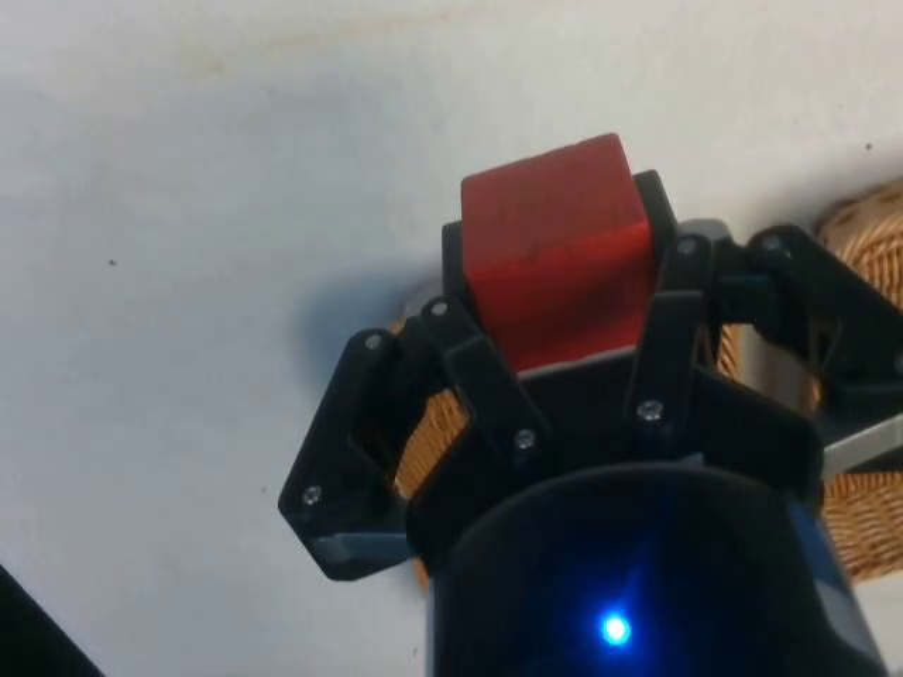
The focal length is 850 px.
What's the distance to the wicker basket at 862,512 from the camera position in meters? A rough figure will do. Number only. 0.59
